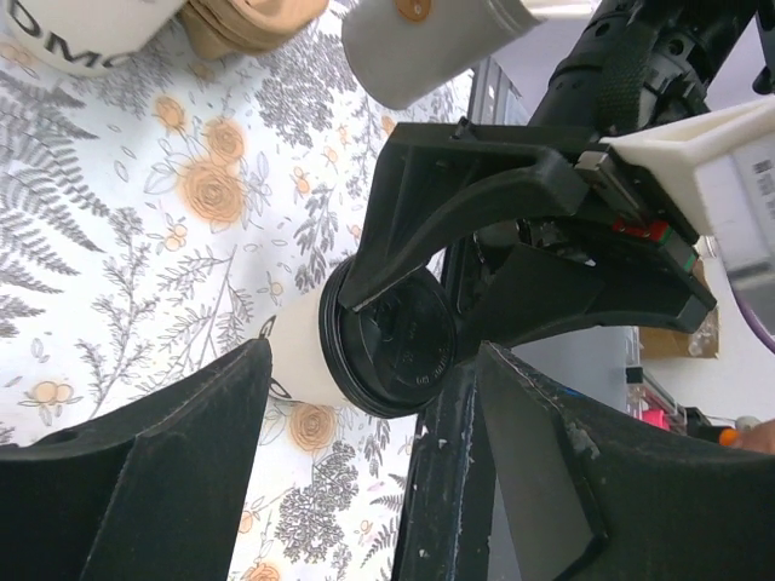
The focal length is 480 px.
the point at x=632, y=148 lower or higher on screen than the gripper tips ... Higher
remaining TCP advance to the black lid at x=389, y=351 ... 5.0 cm
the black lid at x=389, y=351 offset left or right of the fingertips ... Right 0.7 cm
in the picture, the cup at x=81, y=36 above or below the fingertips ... Above
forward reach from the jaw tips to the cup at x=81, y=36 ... 16.4 cm
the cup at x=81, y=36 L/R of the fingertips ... Left
